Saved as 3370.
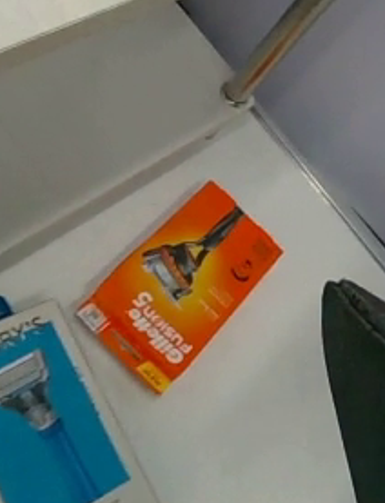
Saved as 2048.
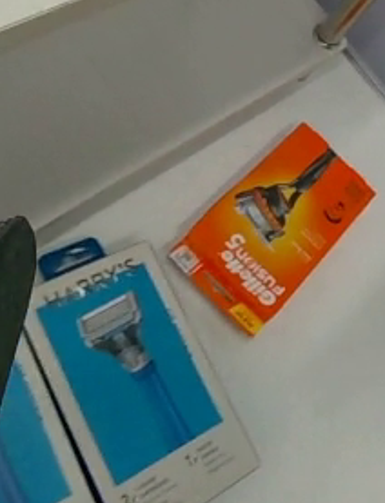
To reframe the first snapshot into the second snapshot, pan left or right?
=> left
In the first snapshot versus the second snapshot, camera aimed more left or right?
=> right
